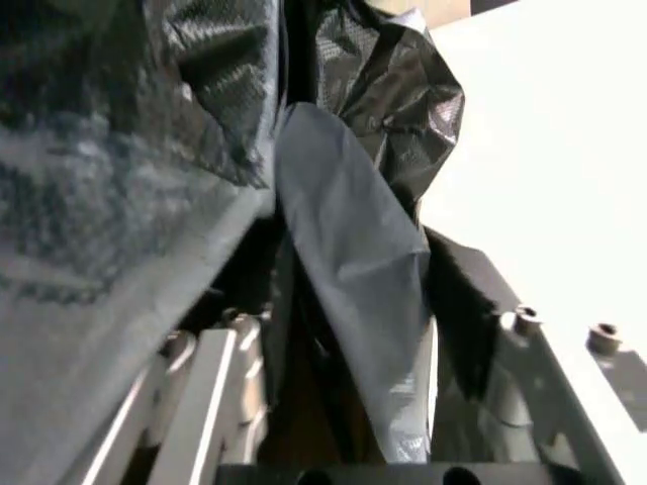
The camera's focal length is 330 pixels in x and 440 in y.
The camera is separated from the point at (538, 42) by 56.2 centimetres.
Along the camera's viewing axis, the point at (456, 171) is 53.4 centimetres out.
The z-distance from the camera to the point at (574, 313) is 39.7 centimetres.
